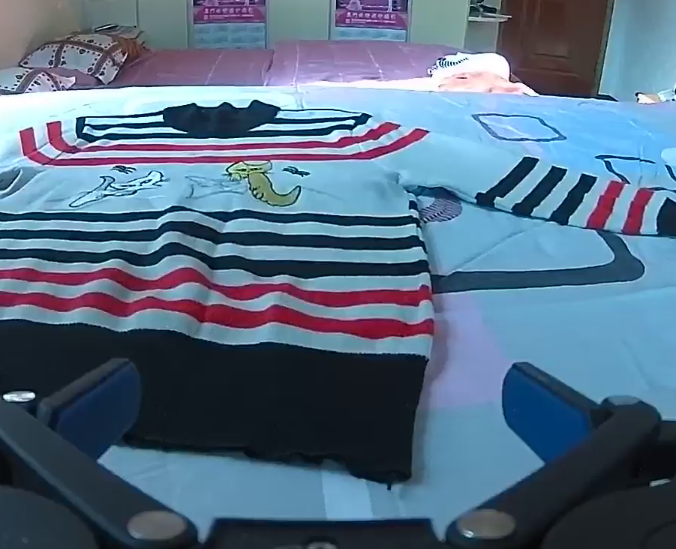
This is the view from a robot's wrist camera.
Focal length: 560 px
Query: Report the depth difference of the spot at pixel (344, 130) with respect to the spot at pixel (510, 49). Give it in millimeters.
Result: -2526 millimeters
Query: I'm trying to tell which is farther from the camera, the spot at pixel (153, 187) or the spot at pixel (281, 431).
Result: the spot at pixel (153, 187)
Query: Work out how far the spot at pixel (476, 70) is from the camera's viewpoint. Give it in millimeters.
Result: 1731 millimeters
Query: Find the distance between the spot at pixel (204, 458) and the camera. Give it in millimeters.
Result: 280 millimeters
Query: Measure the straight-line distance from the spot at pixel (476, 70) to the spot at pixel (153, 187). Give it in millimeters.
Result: 1486 millimeters
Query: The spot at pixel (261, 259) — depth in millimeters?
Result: 432 millimeters
